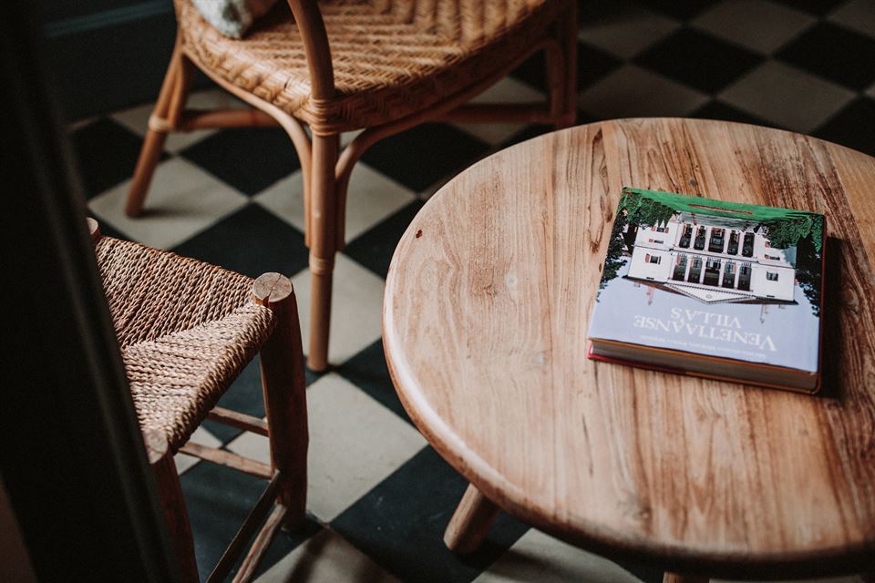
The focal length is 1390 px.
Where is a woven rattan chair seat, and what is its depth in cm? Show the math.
Location: (178, 332)
Endpoints: (150, 248), (205, 417)
Span in the image = sqrt((205 - 150)^2 + (417 - 248)^2) = 178 px
True span ≈ 23.0 cm
Distance = focal length * true span / span in the image = 1390 * 23.0 / 178 = 179.6 cm
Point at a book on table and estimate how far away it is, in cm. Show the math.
Location: (713, 290)
Endpoints: (602, 271), (820, 310)
Span in the image = sqrt((820 - 602)^2 + (310 - 271)^2) = 221 px
True span ≈ 26.5 cm
Distance = focal length * true span / span in the image = 1390 * 26.5 / 221 = 166.7 cm
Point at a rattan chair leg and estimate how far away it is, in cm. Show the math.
Location: (285, 393)
Endpoints: (274, 273), (294, 525)
Span in the image = sqrt((294 - 274)^2 + (525 - 273)^2) = 253 px
True span ≈ 34.5 cm
Distance = focal length * true span / span in the image = 1390 * 34.5 / 253 = 189.5 cm
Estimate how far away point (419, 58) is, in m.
2.220
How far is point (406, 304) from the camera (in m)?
1.688
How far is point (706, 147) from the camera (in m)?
1.920
